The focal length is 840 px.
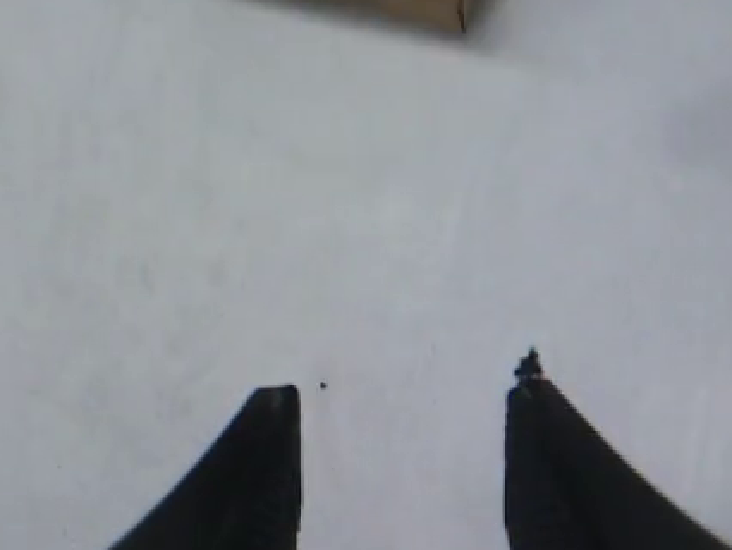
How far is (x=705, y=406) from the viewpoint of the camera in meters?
0.35

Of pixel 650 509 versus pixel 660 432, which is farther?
pixel 660 432

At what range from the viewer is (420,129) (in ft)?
1.25

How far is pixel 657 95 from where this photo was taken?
1.197 feet

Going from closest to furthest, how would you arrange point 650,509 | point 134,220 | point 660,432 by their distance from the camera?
point 650,509 → point 660,432 → point 134,220

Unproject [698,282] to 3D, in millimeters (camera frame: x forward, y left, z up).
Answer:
(357, -140, -3)

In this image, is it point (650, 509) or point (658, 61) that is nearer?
point (650, 509)

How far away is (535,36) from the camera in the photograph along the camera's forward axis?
375mm

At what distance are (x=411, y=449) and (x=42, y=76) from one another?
0.25 metres

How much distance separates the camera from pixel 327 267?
0.38 m

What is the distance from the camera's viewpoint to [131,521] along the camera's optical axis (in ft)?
1.29

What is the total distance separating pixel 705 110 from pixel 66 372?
309 mm

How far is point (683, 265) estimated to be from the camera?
14.11 inches

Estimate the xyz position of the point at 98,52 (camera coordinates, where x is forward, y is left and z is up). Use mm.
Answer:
(409, 130, 108)

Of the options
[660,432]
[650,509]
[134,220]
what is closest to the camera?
[650,509]

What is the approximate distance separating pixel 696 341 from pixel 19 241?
12.18 inches

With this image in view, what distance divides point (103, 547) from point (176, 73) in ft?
0.71

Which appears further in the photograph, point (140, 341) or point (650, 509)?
point (140, 341)

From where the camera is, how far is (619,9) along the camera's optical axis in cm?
37.0

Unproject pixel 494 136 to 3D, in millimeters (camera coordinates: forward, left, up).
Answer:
(375, -58, 62)

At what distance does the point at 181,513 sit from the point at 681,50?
341 millimetres

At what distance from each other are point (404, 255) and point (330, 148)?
0.06m

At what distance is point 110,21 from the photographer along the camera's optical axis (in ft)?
1.34
